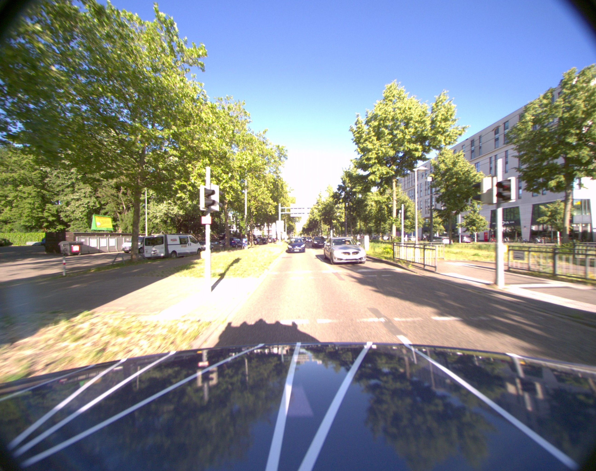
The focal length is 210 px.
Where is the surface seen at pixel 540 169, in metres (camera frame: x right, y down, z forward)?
(16.44, -4.68, 14.26)

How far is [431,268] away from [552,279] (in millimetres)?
3328

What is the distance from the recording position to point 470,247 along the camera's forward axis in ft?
63.6

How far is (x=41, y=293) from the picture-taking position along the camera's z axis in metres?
6.33

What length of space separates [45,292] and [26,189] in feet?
136

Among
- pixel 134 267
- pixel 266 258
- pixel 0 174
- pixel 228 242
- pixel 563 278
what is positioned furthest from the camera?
pixel 0 174

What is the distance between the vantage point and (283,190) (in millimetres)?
40908

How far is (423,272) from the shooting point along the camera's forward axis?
8461mm

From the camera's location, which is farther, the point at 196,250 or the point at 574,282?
the point at 196,250

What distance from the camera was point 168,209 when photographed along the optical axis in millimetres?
30384

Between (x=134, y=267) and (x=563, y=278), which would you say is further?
(x=134, y=267)

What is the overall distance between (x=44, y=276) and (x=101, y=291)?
7.88 metres

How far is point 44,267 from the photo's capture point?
13.7 m

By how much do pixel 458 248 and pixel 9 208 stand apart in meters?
58.6

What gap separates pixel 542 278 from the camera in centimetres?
691

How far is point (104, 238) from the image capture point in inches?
950

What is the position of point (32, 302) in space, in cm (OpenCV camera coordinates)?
(-695, 168, 545)

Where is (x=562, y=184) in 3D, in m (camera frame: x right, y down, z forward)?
(16.82, -3.39, 13.38)

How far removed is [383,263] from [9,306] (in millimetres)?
13153

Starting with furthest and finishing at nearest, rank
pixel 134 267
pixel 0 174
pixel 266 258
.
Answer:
pixel 0 174, pixel 266 258, pixel 134 267

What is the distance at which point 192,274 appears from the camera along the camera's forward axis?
888 cm

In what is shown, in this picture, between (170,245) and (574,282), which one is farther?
(170,245)

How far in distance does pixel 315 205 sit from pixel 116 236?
26.9 metres
